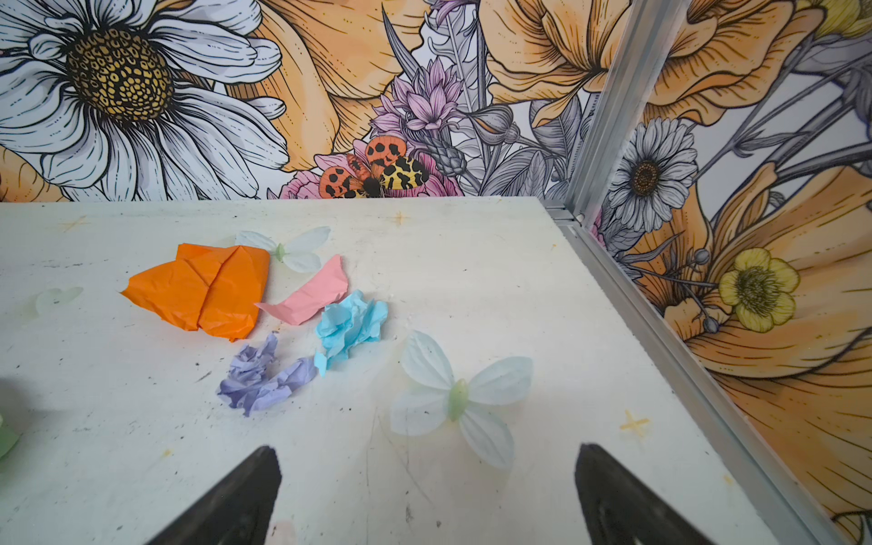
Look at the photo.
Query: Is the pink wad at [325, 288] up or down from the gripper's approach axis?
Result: Down.
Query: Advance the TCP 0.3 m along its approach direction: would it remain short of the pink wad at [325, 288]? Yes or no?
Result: No.
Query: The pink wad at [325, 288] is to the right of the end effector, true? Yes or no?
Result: No.
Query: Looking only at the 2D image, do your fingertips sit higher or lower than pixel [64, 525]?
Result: Higher.
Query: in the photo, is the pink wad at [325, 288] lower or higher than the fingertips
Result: Higher.
